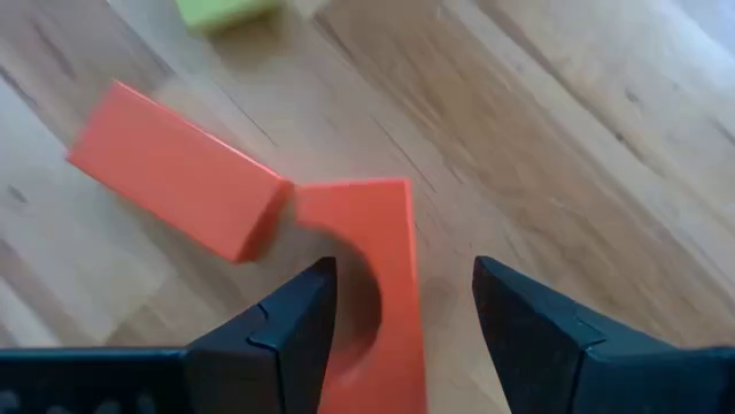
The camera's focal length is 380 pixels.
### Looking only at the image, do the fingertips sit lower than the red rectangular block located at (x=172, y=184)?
yes

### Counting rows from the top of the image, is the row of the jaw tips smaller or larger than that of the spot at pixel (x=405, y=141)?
larger

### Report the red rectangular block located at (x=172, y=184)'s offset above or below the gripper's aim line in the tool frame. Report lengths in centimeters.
2.5cm up

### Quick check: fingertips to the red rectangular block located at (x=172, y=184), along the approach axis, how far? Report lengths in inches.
0.3in

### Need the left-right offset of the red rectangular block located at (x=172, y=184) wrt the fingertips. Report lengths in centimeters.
6.9cm to the left

